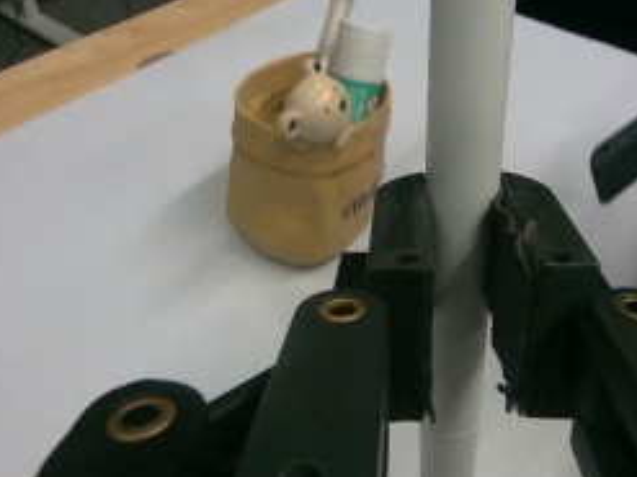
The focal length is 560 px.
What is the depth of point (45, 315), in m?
0.247
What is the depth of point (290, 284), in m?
0.276
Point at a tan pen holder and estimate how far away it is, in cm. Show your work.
Location: (300, 194)
Opposite edges: (233, 154), (382, 166)
Apparent size = √((382 - 233)² + (166 - 154)²) = 149 px
Physical size ≈ 7.1 cm
Distance = focal length × physical size / apparent size = 560 × 7.1 / 149 = 26.7 cm
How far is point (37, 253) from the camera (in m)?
0.270
